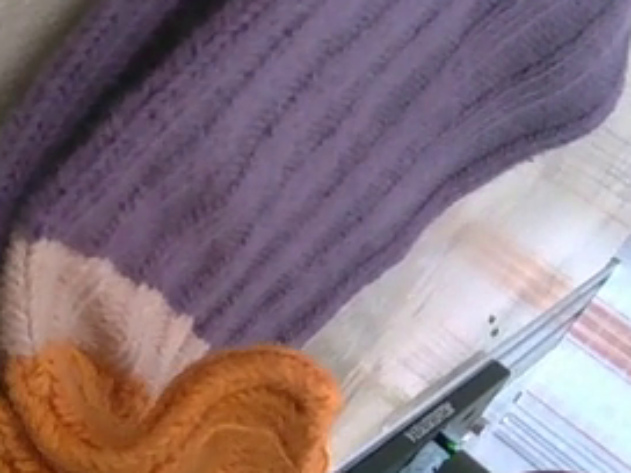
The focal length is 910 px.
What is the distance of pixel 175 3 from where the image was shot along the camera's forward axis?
0.286 feet

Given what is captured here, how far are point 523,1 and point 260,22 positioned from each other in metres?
0.059

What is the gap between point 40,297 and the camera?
0.290 feet

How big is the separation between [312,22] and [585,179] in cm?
26.5

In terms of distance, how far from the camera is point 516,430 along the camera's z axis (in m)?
0.719

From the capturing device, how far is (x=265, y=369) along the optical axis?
0.325 feet

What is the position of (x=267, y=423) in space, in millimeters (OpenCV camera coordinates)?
(-5, 20, 99)

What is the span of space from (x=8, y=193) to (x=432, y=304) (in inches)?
8.14

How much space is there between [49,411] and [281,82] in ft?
0.147

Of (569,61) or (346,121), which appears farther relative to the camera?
(569,61)

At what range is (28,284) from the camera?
86 millimetres

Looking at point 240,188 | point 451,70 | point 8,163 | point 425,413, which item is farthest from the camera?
point 425,413

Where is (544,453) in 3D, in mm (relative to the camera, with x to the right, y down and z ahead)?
(170, 165, 712)

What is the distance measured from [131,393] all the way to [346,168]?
0.147 ft

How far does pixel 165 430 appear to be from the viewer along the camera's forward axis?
9.5 centimetres

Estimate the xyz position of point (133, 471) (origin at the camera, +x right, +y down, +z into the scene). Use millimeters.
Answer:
(-19, 25, 93)

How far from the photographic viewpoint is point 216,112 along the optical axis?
98 millimetres

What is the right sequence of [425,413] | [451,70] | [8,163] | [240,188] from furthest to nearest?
1. [425,413]
2. [451,70]
3. [240,188]
4. [8,163]

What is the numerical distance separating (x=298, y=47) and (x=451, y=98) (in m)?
0.045

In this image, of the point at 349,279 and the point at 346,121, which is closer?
the point at 346,121

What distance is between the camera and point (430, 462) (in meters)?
0.385

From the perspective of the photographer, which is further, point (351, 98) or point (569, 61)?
point (569, 61)

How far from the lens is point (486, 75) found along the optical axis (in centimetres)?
14.5
